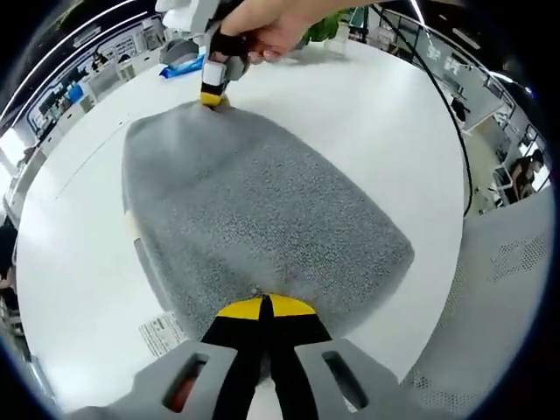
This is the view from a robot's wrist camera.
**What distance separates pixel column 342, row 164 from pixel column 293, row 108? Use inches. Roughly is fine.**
Around 5in

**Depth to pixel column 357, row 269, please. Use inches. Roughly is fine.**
Around 5in

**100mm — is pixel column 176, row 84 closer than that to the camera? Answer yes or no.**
No

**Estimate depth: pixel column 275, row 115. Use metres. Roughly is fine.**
Around 0.23m

